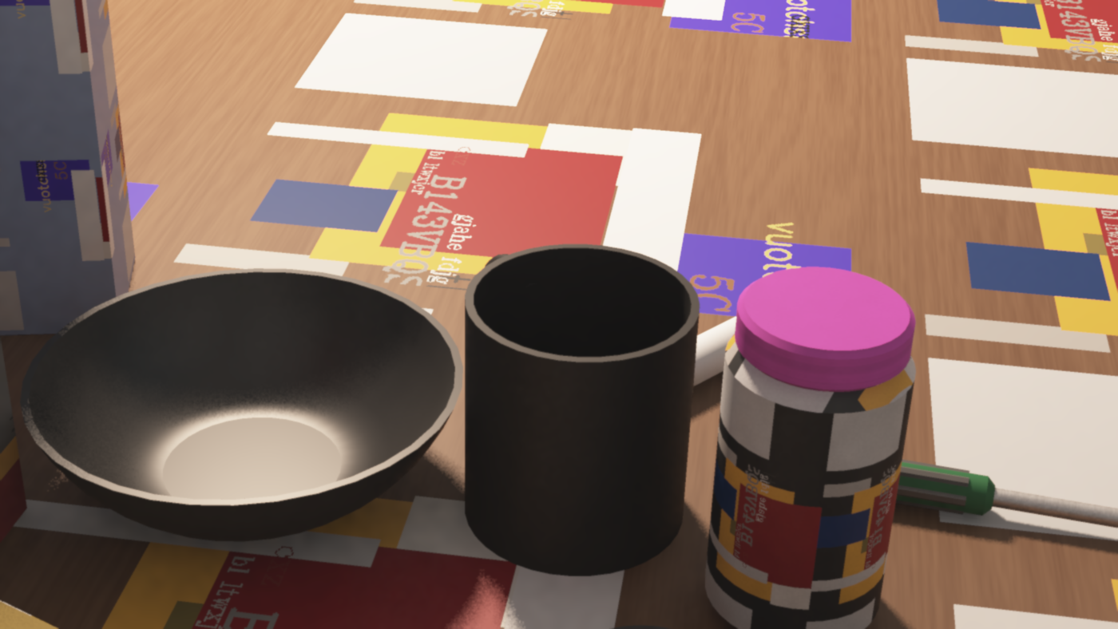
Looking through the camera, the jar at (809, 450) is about 55cm away.
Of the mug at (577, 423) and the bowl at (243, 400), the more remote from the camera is the bowl.
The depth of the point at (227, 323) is 71cm.
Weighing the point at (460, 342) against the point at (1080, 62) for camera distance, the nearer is the point at (460, 342).
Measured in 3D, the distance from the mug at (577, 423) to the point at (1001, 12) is 64cm.
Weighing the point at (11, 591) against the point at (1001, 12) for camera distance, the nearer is the point at (11, 591).
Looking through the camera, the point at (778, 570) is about 57cm away.
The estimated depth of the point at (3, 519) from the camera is 63cm.
